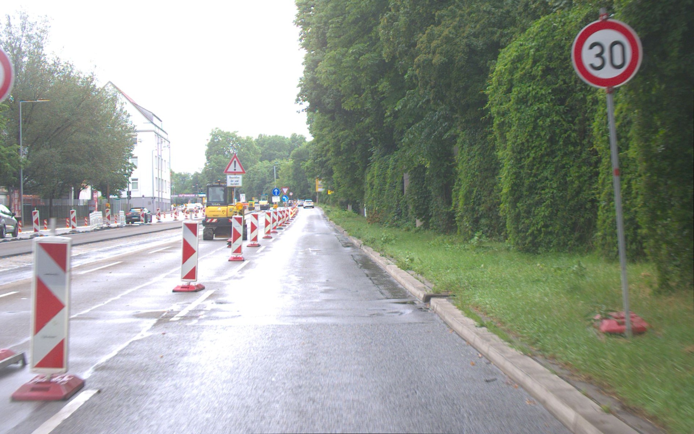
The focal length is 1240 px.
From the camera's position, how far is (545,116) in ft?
86.1

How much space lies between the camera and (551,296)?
656 inches

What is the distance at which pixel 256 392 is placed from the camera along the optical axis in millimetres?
10320

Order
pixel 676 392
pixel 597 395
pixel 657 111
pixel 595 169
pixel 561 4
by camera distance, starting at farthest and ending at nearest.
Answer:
pixel 561 4 > pixel 595 169 > pixel 657 111 > pixel 597 395 > pixel 676 392

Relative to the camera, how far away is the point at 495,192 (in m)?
33.3

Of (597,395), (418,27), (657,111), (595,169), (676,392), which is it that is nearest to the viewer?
(676,392)

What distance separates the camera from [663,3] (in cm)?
1464

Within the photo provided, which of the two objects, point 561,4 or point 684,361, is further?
point 561,4

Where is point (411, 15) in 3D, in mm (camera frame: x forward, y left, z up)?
(37881, -2055, 5973)

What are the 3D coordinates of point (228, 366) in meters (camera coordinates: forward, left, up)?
(11.95, 1.12, -1.47)

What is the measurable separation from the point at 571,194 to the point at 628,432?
18.7m

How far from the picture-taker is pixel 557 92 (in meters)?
26.2

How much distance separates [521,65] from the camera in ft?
88.1

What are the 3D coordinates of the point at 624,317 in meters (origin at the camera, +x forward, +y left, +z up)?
(13.58, -3.06, -1.14)

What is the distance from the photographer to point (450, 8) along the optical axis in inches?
1569

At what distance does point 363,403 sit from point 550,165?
684 inches

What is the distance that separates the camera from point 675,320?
41.1 ft

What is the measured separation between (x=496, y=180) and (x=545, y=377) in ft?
76.5

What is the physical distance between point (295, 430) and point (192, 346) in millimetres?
5466

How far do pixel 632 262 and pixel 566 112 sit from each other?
17.5 feet

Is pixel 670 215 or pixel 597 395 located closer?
pixel 597 395

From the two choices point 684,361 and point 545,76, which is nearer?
point 684,361

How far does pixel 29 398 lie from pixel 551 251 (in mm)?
17914
